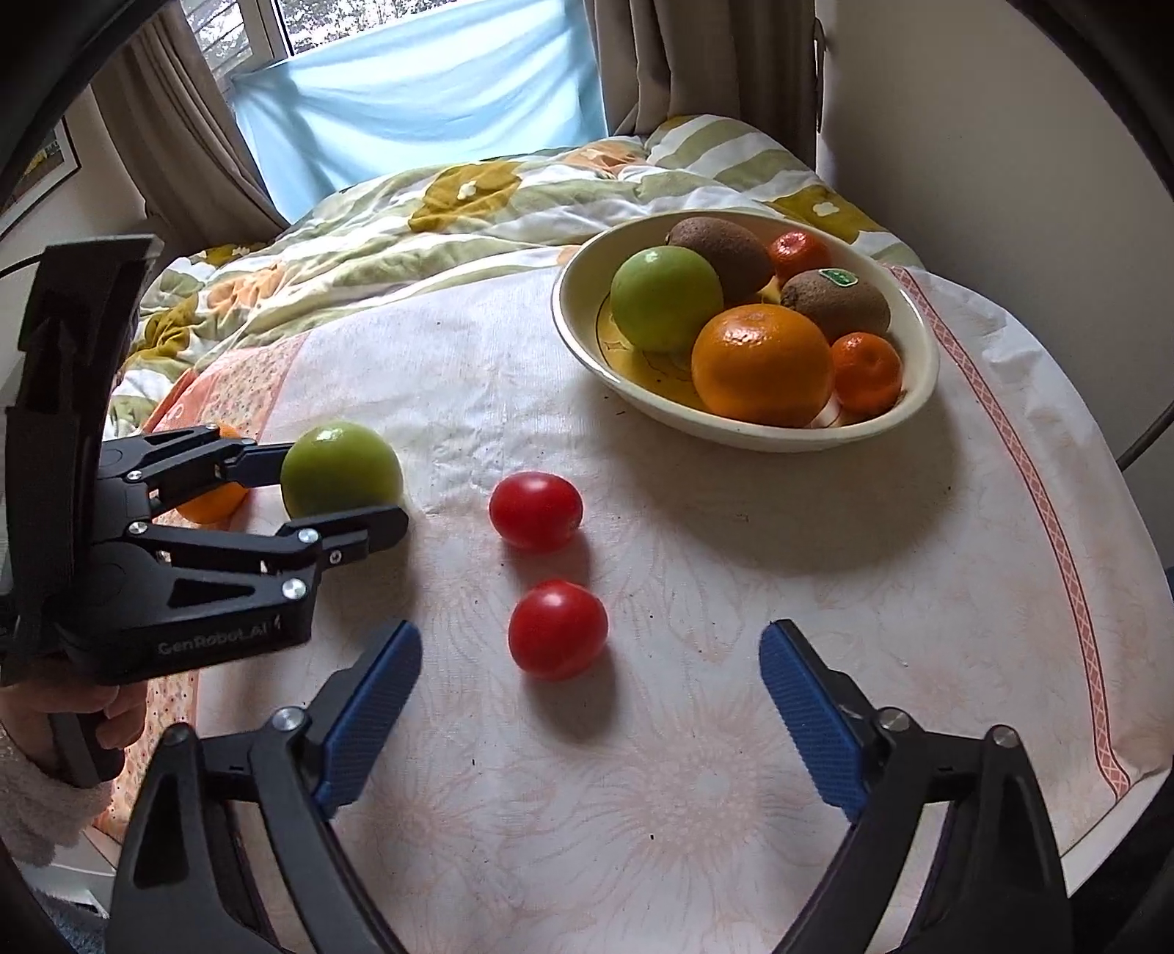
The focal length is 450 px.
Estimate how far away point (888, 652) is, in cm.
13.3
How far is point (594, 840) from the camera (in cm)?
11.6
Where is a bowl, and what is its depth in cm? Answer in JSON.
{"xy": [580, 310], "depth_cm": 21.6}
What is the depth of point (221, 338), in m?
0.700
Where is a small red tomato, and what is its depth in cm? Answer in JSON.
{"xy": [560, 621], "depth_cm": 13.2}
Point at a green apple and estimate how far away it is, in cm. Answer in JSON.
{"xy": [666, 289], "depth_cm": 17.7}
